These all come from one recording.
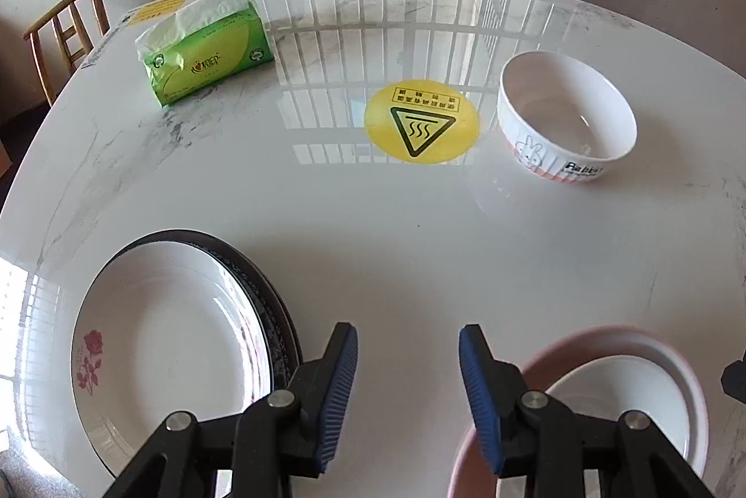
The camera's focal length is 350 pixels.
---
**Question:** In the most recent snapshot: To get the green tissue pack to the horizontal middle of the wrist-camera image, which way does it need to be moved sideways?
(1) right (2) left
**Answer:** (1) right

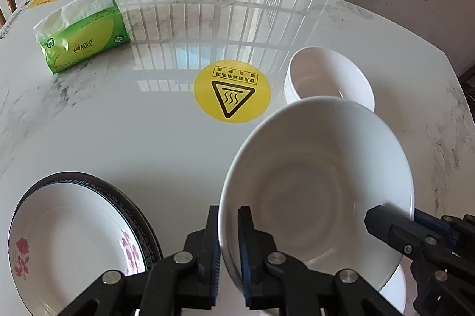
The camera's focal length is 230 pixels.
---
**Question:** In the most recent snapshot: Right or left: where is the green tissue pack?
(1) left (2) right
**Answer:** (1) left

